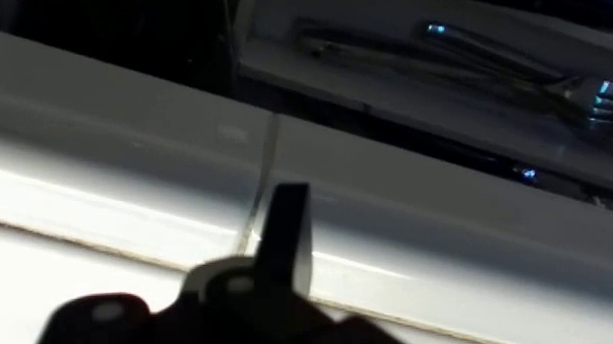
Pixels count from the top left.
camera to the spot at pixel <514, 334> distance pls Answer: 27.5 centimeters
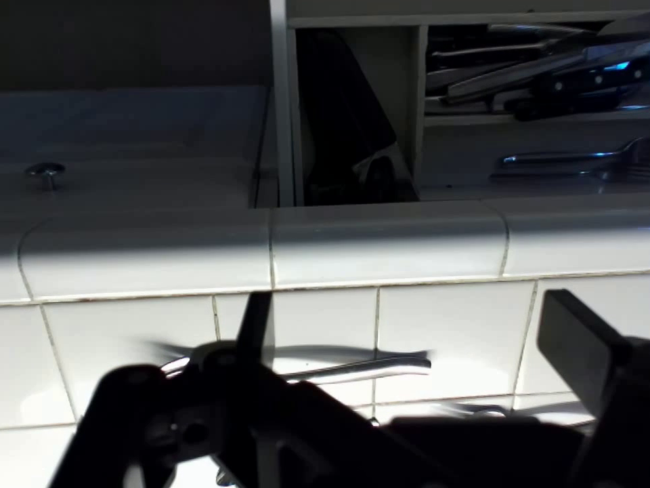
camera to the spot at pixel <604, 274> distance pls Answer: 35.0 centimeters
